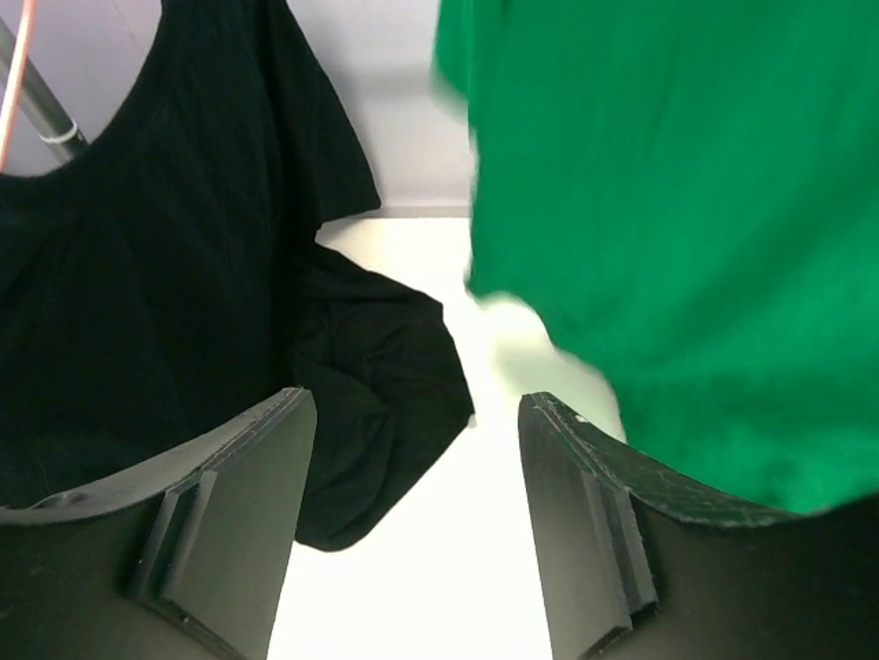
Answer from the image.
Prompt: how far the cloth at pixel (172, 292) from gripper fingers
Options: 0.264 m | 0.454 m
Response: 0.264 m

